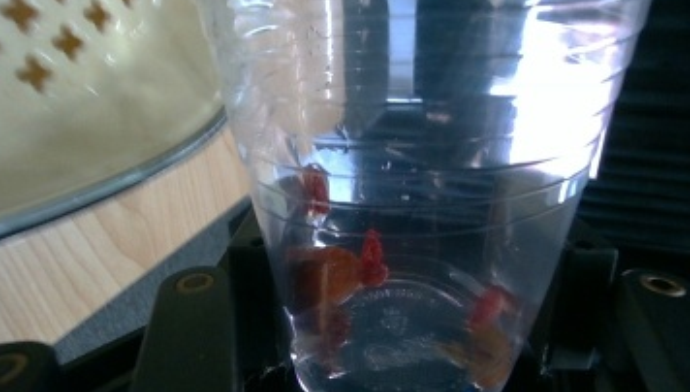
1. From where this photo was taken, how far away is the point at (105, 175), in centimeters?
about 8.6 cm
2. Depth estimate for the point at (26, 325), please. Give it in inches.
about 8.0 in
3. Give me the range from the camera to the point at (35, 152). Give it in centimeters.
about 8.6 cm
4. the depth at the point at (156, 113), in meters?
about 0.105 m
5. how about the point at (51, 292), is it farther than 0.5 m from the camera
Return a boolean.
false
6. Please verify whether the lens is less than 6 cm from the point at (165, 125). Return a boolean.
false
